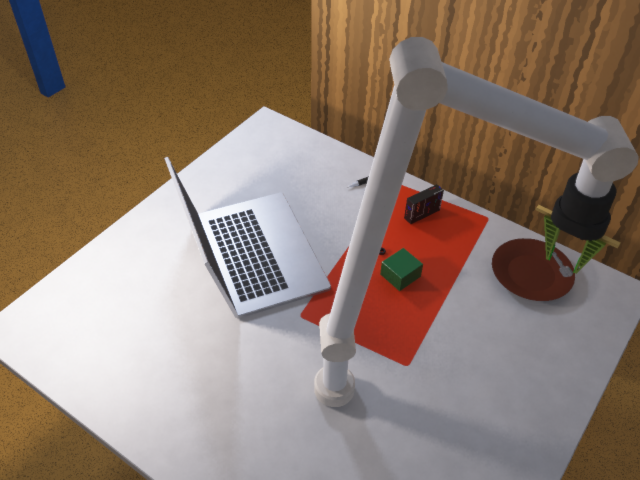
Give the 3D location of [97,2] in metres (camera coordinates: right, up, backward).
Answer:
(-1.187, 1.267, -3.700)

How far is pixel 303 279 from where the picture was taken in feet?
5.10

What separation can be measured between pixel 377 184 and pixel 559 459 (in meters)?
0.70

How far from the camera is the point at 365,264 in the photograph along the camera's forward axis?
1063 mm

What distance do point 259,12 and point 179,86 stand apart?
2.444 feet

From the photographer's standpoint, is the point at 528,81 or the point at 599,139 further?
the point at 528,81

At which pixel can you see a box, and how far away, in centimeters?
(401, 269), 153.4 centimeters

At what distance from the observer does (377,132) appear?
214.8cm

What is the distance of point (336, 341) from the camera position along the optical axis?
1.20m

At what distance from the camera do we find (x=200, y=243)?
1360mm

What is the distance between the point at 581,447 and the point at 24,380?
60.40 inches

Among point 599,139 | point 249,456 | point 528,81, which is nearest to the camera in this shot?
point 599,139

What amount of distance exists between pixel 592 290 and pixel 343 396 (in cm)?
64.0

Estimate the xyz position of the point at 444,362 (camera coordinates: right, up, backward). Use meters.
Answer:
(0.256, -0.252, -1.427)

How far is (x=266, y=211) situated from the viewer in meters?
1.70

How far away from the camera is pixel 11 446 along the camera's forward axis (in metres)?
2.00

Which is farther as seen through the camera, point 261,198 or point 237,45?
point 237,45

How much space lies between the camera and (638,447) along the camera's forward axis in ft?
6.67
